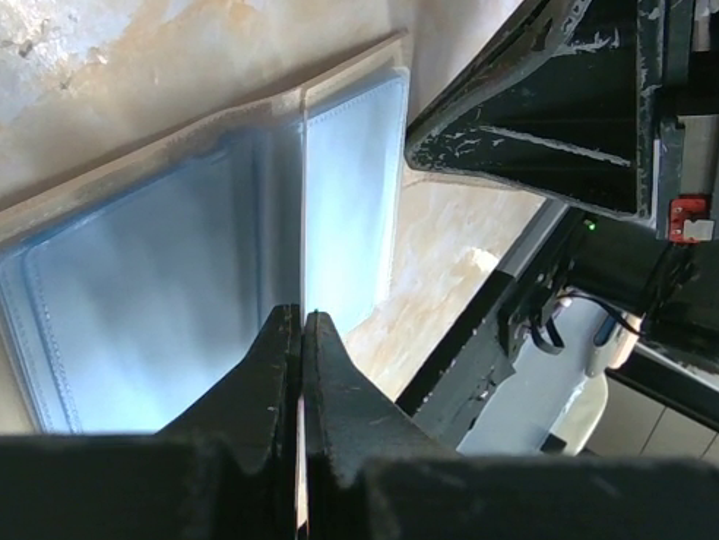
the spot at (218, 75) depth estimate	14.5 cm.
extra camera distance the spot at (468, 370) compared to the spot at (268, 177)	26.3 cm.
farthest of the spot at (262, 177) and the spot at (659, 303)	The spot at (659, 303).
